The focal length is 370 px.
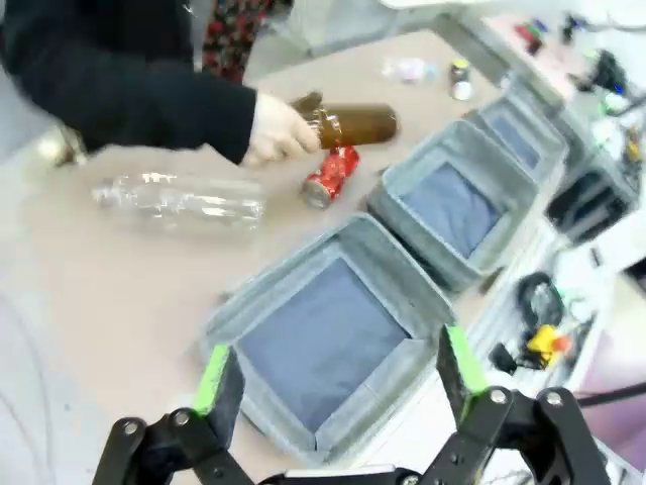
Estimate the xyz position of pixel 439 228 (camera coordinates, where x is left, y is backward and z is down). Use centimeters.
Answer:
(-20.6, -62.7, -3.4)

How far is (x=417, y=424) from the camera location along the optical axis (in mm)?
597

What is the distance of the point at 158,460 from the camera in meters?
0.087

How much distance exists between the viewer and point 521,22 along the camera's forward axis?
1.784m

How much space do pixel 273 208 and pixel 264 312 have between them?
0.163 metres

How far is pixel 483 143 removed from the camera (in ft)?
2.169

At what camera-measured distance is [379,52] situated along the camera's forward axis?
808mm

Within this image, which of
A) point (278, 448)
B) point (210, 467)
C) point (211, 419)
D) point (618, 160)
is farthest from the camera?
point (618, 160)

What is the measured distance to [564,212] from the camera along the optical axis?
194.4 centimetres

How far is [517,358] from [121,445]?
84.5 cm

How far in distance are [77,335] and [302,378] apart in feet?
0.993

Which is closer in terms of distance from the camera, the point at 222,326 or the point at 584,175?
the point at 222,326

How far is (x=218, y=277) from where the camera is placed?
48.1 cm

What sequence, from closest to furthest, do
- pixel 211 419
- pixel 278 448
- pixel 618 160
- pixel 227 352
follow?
1. pixel 211 419
2. pixel 227 352
3. pixel 278 448
4. pixel 618 160

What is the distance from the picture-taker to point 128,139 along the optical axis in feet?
1.150

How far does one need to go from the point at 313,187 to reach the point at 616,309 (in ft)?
3.281

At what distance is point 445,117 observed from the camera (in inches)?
30.59

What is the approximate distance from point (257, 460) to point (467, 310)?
0.408 meters

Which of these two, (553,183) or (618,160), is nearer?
(553,183)

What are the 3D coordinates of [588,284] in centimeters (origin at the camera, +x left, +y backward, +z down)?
(-70.0, -78.3, 9.6)

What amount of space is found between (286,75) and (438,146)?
0.337 meters

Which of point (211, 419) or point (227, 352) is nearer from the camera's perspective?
point (211, 419)

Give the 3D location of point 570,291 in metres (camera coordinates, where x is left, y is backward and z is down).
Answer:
(-0.666, -0.825, 0.117)
